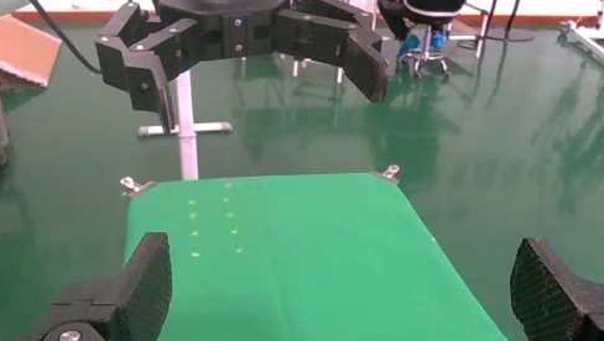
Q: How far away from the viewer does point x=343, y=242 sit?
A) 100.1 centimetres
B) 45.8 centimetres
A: A)
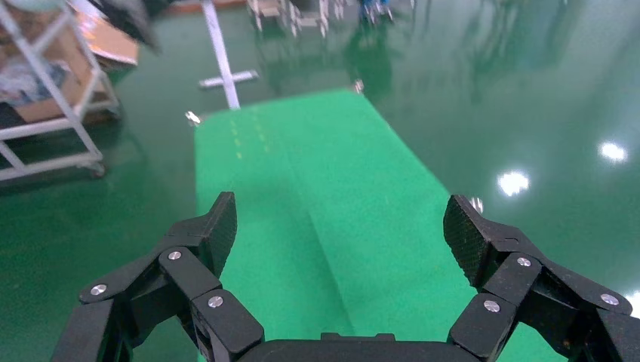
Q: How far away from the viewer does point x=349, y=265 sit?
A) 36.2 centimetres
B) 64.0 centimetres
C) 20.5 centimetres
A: B)
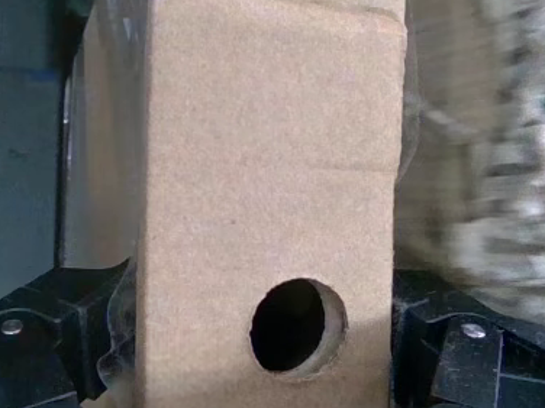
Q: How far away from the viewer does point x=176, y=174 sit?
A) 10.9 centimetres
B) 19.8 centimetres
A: A)
